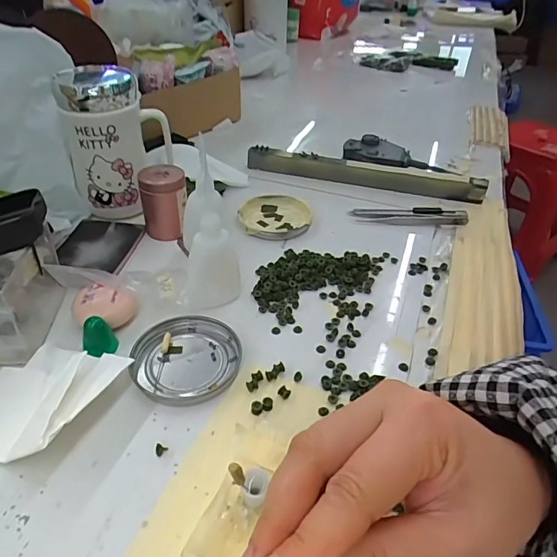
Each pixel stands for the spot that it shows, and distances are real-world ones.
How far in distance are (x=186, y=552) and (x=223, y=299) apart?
0.21m

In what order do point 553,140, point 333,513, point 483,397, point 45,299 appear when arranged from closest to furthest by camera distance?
point 333,513 → point 483,397 → point 45,299 → point 553,140

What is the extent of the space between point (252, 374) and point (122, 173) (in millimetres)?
259

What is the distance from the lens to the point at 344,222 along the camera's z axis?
0.50 m

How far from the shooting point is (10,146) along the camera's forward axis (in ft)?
1.50

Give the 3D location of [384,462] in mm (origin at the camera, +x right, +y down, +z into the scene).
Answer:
(37, 63, 153)

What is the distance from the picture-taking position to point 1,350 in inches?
12.31

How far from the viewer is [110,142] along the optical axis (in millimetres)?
428

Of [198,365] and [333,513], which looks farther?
[198,365]

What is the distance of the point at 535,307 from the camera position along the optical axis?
98.7 centimetres

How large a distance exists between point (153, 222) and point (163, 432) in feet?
0.76

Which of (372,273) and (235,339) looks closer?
(235,339)

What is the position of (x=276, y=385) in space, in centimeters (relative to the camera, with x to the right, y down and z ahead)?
(-0.1, 7.6, 31.6)

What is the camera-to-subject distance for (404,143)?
1.30 metres

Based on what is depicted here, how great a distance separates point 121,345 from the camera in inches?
13.97

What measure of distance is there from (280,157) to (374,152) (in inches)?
4.86

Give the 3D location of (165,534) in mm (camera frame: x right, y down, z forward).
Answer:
(-61, 138, 239)

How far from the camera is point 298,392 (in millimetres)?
314

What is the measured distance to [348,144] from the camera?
595 millimetres

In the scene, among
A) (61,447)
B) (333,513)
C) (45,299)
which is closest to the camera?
(333,513)

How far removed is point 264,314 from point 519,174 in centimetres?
160.0

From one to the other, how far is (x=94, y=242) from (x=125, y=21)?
45.4cm

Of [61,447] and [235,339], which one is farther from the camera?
[235,339]
